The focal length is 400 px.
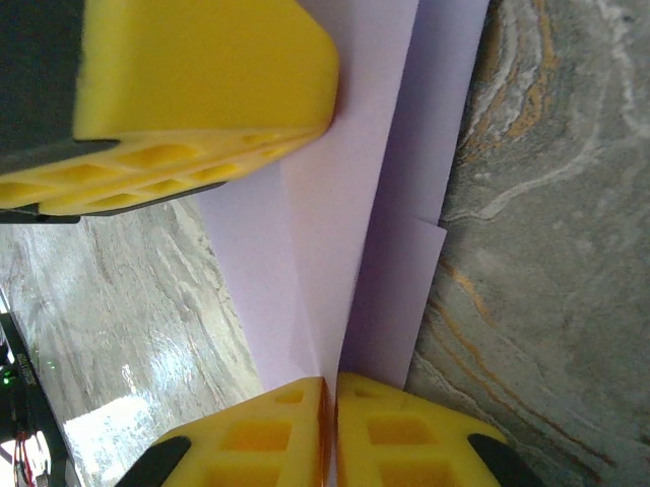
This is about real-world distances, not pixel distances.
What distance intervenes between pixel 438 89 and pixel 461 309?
4.0 cm

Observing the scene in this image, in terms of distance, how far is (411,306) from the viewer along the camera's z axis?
79 mm

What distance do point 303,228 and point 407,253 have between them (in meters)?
0.028

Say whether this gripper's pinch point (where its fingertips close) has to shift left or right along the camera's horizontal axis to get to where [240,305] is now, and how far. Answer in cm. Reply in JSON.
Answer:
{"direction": "left", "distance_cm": 2.8}

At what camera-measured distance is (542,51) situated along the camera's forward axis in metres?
0.062

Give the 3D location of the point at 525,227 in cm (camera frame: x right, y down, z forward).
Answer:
(3.3, -0.3, 6.6)

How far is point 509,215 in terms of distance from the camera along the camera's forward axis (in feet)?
0.221

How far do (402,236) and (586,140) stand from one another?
1.33 inches

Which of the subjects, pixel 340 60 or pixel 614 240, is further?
pixel 340 60

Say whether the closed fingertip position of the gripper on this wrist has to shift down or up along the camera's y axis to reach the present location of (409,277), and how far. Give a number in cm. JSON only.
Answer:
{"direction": "up", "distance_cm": 2.9}

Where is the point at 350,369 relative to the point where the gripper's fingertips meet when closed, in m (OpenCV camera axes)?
(0.005, -0.006, -0.002)

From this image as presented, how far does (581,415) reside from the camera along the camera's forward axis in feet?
0.205

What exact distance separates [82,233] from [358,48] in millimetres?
207

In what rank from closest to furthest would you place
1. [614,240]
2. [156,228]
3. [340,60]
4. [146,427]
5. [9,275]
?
[614,240]
[340,60]
[156,228]
[146,427]
[9,275]

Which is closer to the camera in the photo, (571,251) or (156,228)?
(571,251)

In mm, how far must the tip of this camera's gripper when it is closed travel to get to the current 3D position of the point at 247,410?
26

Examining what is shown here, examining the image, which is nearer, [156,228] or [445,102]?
[445,102]

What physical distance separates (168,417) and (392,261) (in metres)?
0.137

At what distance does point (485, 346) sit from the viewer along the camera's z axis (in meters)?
0.072

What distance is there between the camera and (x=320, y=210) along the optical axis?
9.0 cm

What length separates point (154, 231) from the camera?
0.160 metres

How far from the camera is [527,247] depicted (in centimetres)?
6.6

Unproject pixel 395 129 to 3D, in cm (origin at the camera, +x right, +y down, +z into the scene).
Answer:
(1.3, -2.2, 7.5)

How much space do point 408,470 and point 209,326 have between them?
95 mm

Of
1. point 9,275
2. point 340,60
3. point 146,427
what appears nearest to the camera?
point 340,60

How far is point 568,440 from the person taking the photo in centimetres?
6.4

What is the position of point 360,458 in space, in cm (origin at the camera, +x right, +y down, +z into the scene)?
(0.5, 3.1, 5.8)
